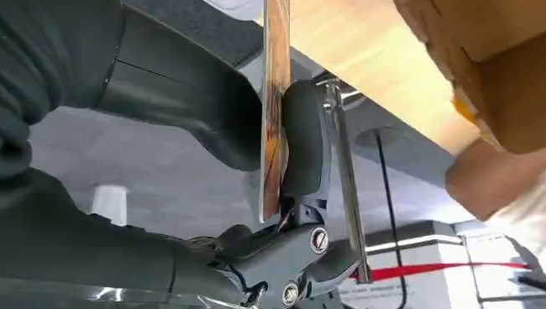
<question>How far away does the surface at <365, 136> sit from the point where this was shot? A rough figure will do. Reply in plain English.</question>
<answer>About 235cm.</answer>
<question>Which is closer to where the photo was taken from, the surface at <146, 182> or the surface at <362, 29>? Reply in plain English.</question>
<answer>It's the surface at <362, 29>.</answer>
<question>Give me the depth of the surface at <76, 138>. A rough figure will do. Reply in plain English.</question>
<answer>That's 209cm.</answer>
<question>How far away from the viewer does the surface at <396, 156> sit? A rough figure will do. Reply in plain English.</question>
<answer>Close to 272cm.</answer>
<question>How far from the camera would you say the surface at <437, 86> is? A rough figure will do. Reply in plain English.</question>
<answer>It's about 40cm away.</answer>
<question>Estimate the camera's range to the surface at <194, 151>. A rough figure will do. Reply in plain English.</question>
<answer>Roughly 236cm.</answer>
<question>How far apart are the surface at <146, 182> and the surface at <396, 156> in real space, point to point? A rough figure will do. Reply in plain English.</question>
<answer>It's about 192cm.</answer>
